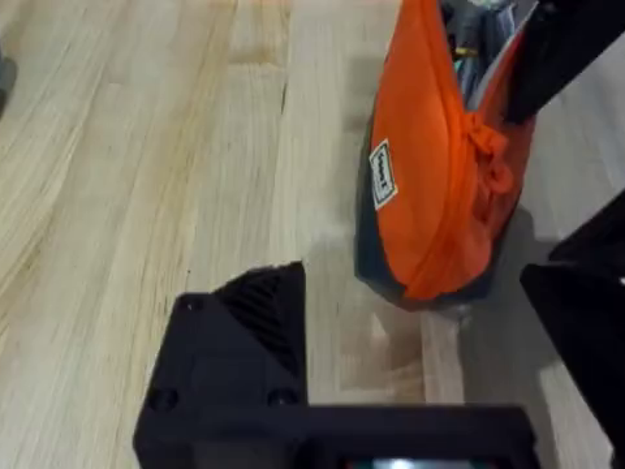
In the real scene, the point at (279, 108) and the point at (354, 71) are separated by 7 cm, point to point.
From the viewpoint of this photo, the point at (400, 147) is 26 cm away.
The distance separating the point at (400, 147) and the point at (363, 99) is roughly 11 cm.
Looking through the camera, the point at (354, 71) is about 37 cm away.
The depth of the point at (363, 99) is 35 cm.
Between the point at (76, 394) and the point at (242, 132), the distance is 19 cm.
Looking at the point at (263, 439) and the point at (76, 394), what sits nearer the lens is the point at (263, 439).
